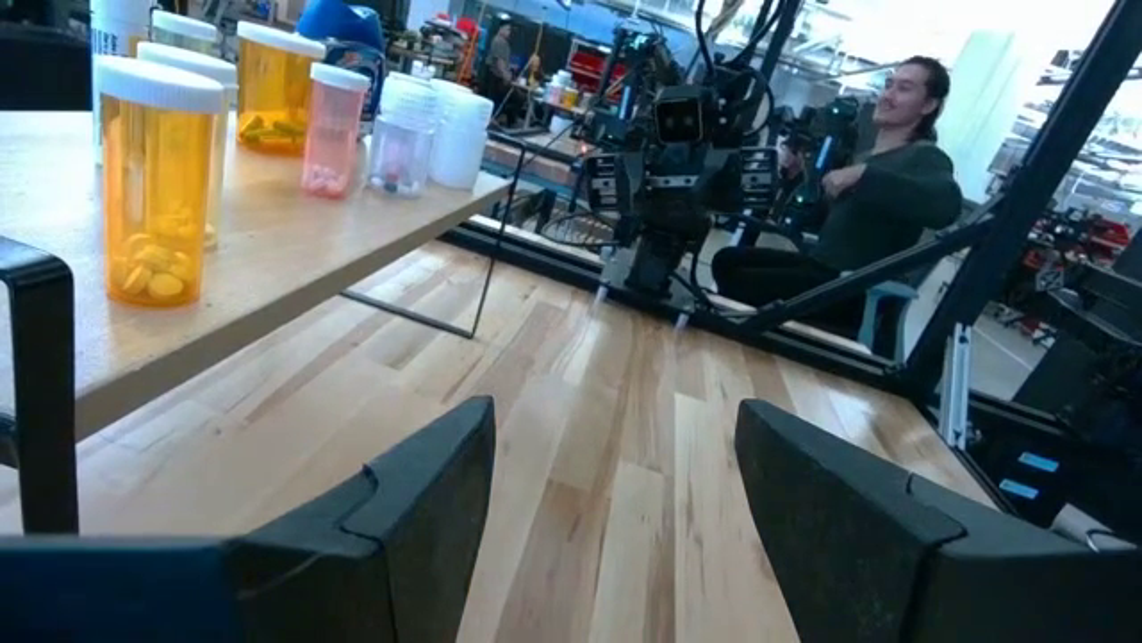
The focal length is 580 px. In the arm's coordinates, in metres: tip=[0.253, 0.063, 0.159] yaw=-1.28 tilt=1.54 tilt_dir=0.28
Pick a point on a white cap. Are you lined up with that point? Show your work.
White cap: pixel (140, 81)
Spot straight below the gripper: below the picture
Error right in the picture: about -0.125 m
Error up in the picture: about 0.051 m
Picture right, in the arm's axes = (cos(yaw), sin(yaw)) = (cos(-1.28), sin(-1.28)) = (0.287, -0.958)
Picture up, in the arm's axes = (-sin(yaw), cos(yaw)) = (0.958, 0.287)
Move = error right * picture right + error up * picture up = -0.125 * (0.287, -0.958) + 0.051 * (0.958, 0.287) = (0.013, 0.134) m
New position = tip + move = (0.253, 0.063) + (0.013, 0.134) = (0.266, 0.197) m
Distance to move = sqrt(0.013^2 + 0.134^2) = 0.135 m
Lined up (within 0.02 m)? 0.135 >= 0.02, so no
